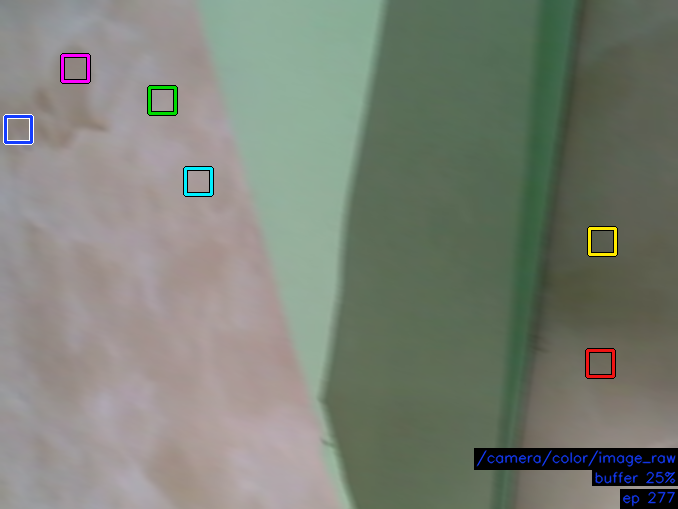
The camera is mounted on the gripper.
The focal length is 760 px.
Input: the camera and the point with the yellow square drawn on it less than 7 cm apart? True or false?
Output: false
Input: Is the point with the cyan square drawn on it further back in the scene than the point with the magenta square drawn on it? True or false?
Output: false
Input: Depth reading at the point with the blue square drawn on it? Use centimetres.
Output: Roughly 26.0 cm from the viewpoint.
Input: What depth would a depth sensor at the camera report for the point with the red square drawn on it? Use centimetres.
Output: The camera is 11.6 cm from the point with the red square drawn on it.
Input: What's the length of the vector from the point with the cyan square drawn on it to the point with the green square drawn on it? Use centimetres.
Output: They're about 2.4 cm apart.
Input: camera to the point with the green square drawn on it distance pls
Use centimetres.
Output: The point with the green square drawn on it sits about 19.5 cm away.
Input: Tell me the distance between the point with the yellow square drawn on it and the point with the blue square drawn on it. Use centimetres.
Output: It comes to 21.1 cm.
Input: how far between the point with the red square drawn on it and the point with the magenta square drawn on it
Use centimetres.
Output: It's about 17.5 cm.
